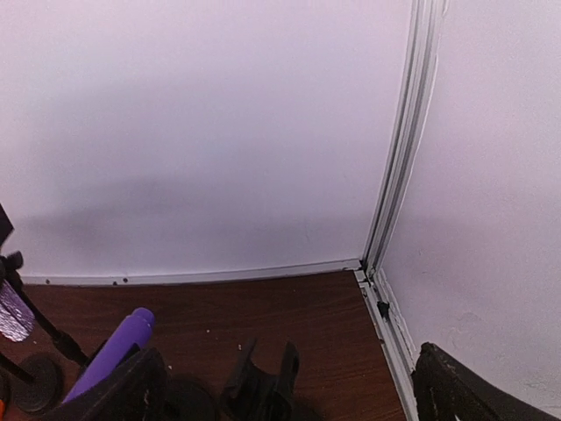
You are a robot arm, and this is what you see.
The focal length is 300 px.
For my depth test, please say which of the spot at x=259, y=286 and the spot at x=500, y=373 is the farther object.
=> spot at x=259, y=286
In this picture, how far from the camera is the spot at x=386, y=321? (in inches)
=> 19.1
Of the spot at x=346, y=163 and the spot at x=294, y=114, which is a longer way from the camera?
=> spot at x=346, y=163
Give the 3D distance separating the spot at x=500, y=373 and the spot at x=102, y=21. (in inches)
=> 24.8
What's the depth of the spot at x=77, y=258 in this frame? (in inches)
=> 19.1
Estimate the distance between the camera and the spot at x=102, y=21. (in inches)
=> 10.6
